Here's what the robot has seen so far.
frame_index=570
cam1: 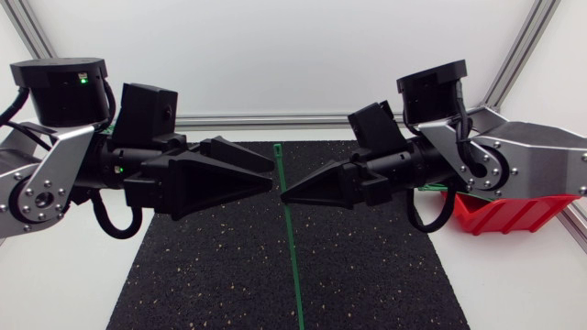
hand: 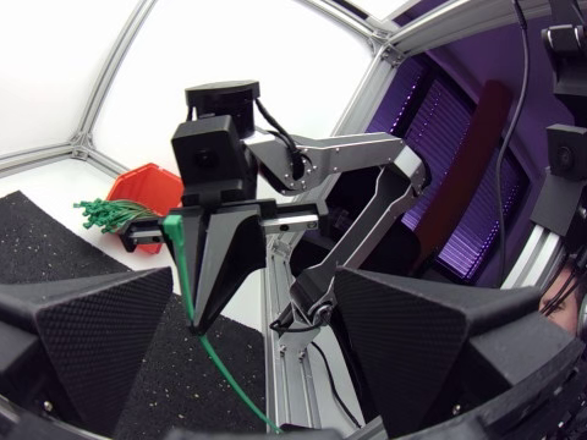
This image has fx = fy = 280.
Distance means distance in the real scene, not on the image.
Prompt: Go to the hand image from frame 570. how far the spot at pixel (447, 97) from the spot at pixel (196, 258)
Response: About 3.102 meters.

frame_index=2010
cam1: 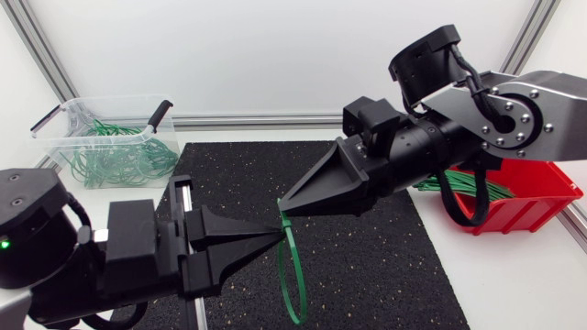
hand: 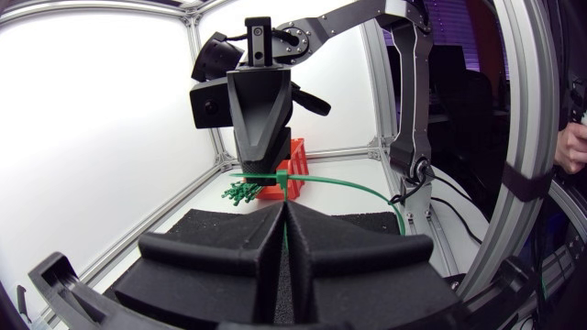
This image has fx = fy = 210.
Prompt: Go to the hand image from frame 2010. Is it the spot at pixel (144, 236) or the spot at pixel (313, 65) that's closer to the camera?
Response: The spot at pixel (144, 236).

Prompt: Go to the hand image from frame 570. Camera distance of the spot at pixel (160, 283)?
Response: About 0.083 meters.

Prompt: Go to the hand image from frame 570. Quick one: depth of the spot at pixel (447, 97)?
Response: About 2.403 meters.

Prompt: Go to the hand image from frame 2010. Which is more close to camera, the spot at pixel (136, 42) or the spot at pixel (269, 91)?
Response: The spot at pixel (269, 91).

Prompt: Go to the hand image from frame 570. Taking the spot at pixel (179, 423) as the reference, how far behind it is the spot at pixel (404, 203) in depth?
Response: About 0.194 meters.

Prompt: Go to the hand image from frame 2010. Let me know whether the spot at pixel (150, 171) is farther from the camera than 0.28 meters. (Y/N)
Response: Y.

